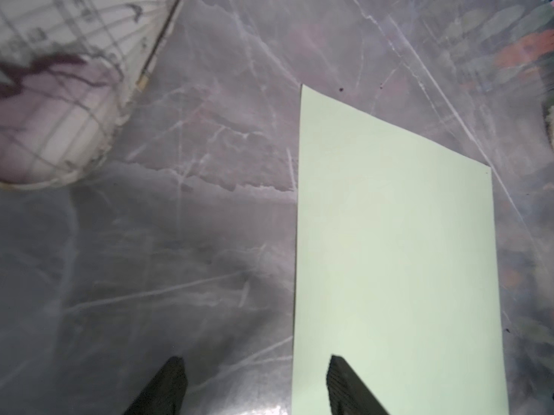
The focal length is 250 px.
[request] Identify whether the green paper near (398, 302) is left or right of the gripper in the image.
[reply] right
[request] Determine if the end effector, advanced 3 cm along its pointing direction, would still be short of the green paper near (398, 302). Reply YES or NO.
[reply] YES
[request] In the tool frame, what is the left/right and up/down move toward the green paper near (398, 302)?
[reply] 8.6 cm right, 2.3 cm down
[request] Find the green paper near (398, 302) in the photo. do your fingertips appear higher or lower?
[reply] lower
